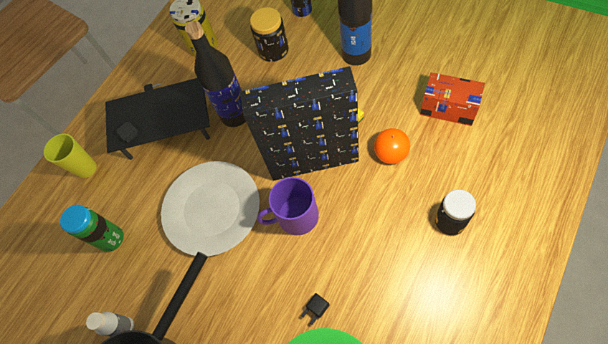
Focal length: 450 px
The estimated depth of the charger at x=316, y=307 from the camera is 861mm.
The vector from the spot at x=98, y=221 to the cup at x=74, y=160 has a length of 190mm.
Seen from the camera, of the bottle at x=109, y=323 and the cup at x=74, y=160 the further one is the cup.
The jar at x=455, y=212 appears at a camera distance of 819mm.
Of the spot at x=193, y=110 and the spot at x=285, y=94, the one nearer the lens is the spot at x=285, y=94.
The spot at x=100, y=92 sits 1181mm from the camera.
The distance between the lens and the spot at x=277, y=204 is 940mm.
